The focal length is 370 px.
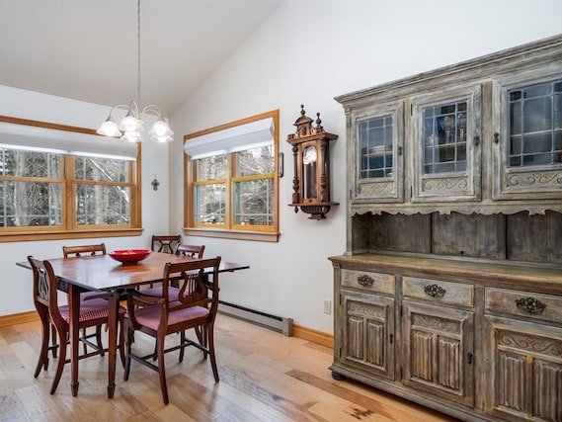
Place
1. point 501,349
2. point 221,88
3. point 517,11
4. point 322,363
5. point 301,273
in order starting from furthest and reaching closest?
point 221,88
point 301,273
point 322,363
point 517,11
point 501,349

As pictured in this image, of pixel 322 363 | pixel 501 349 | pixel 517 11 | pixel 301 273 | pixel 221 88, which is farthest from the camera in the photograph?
pixel 221 88

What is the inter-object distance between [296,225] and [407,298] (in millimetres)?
1449

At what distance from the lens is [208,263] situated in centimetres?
249

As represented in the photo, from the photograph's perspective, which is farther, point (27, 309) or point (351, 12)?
point (27, 309)

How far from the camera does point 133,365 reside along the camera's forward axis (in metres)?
2.92

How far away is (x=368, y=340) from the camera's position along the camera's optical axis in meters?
2.53

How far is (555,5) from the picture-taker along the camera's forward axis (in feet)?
7.44

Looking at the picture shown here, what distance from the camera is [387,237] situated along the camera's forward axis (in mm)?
2932

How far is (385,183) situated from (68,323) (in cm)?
238

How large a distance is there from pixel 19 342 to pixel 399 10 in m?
4.34

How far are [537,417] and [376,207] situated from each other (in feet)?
4.66

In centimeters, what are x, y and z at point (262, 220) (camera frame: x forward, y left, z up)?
(410, 21, -11)

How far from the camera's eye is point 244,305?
4152 millimetres

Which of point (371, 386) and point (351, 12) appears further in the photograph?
point (351, 12)

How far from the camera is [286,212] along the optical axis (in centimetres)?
367

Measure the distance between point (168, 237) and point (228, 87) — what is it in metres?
2.07

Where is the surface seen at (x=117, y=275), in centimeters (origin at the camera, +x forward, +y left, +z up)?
(248, 111, -43)

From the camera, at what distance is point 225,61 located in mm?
4289

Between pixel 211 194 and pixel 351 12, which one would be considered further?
pixel 211 194

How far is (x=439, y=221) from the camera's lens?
8.76 ft

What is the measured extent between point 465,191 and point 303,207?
1420 millimetres

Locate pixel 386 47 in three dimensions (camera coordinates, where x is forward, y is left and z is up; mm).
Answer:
(2987, -839, 1299)
